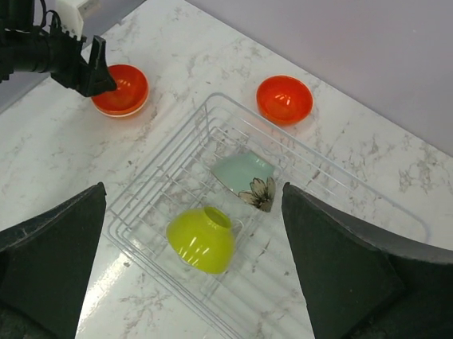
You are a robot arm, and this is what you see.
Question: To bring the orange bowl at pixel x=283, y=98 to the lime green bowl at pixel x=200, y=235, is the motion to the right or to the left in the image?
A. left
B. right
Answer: A. left

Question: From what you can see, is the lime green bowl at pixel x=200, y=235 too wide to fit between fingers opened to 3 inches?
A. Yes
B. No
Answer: A. Yes

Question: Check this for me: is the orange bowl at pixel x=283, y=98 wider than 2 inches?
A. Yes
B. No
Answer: A. Yes

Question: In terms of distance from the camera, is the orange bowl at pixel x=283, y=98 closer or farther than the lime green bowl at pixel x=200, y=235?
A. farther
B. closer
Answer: A. farther

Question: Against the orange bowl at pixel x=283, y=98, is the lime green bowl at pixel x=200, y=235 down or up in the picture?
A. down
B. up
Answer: A. down

